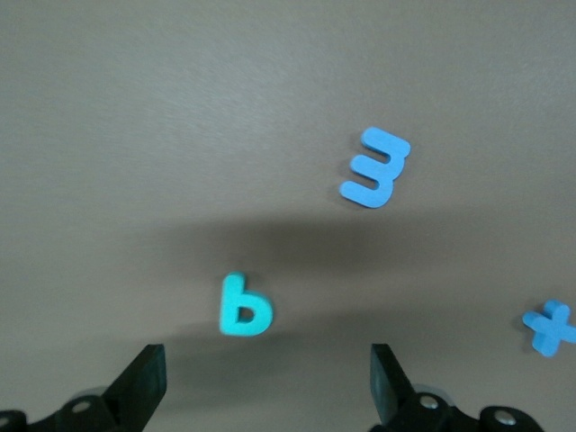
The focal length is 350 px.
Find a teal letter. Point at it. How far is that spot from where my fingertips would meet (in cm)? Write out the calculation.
Where the fingertips would meet: at (268, 351), depth ≈ 16.4 cm
Teal letter: at (235, 297), depth ≈ 17.4 cm
Forward = object depth - fingertip depth = 17.4 - 16.4 = 1.0 cm
Right of the fingertips ≈ -1.7 cm
Down from the fingertips ≈ -2.3 cm
Straight-line distance = √(forward² + right² + down²) = √(1.0² + (-1.7)² + (-2.3)²) = 3.0 cm
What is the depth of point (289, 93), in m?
0.169
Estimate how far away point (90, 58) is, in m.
0.162
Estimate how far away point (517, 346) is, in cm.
19.3
